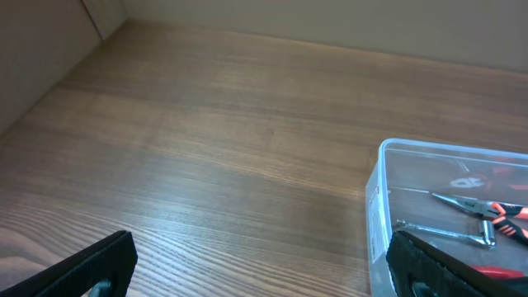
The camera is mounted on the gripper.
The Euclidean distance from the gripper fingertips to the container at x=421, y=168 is 34 cm.
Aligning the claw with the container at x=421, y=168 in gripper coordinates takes 21 cm right and 11 cm down.
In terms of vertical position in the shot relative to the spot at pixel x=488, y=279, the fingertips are further up.
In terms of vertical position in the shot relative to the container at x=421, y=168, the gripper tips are further down.
